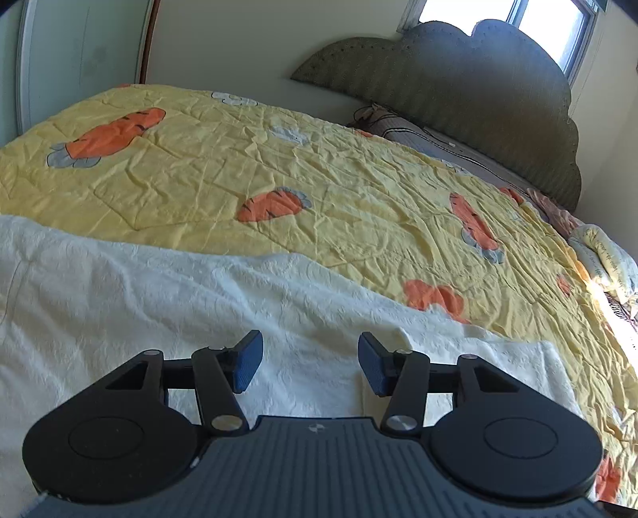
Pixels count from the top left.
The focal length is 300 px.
The estimated depth of the surface at 130,185 from the camera is 10.2 inches.
The distance between the lens and the surface at 125,395 is 2.4 inches.
The distance between the camera and the surface at 140,315 comes out to 5.9 inches.
Between the surface at 382,270 and the surface at 147,95, the nearer to the camera turns out to be the surface at 382,270.
Looking at the surface at 521,256 and the surface at 144,155, the one further back is the surface at 521,256.
The surface at 144,155 and the surface at 521,256 are 24.8 inches apart.
The surface at 125,395 and the surface at 147,95 sit about 24.5 inches from each other.
